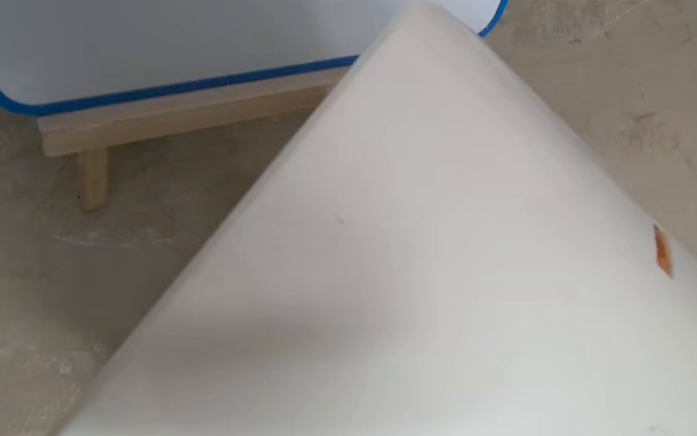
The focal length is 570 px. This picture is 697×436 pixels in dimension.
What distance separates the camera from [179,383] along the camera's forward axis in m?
0.123

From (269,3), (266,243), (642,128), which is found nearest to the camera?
(266,243)

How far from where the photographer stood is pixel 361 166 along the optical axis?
0.136 meters

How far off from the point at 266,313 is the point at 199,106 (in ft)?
0.603

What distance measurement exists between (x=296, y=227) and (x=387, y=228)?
0.022m

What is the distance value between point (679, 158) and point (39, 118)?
554 millimetres

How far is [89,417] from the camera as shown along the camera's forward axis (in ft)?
0.410

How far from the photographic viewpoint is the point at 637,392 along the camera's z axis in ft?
0.497

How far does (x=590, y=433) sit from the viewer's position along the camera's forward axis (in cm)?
14.3

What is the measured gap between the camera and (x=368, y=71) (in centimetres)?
14.4

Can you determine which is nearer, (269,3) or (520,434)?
(520,434)

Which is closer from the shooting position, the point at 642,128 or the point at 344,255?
the point at 344,255

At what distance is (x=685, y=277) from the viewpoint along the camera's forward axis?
18.2 cm

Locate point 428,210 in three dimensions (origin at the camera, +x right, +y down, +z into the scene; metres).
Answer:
(0.019, -0.002, 0.141)

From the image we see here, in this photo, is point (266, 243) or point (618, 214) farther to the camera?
point (618, 214)

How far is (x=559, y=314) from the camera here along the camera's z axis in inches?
5.82

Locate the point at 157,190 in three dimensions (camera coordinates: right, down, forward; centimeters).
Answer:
(-12.0, -1.7, 35.6)

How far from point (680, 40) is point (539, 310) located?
1.909ft

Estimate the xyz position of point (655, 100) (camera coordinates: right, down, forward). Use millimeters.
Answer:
(303, -109, 565)

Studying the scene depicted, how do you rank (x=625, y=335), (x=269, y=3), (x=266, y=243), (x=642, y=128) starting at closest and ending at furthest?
(x=266, y=243)
(x=625, y=335)
(x=269, y=3)
(x=642, y=128)

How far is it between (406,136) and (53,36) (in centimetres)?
17.9

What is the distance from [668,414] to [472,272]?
0.067 metres

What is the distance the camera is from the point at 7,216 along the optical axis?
1.051 feet
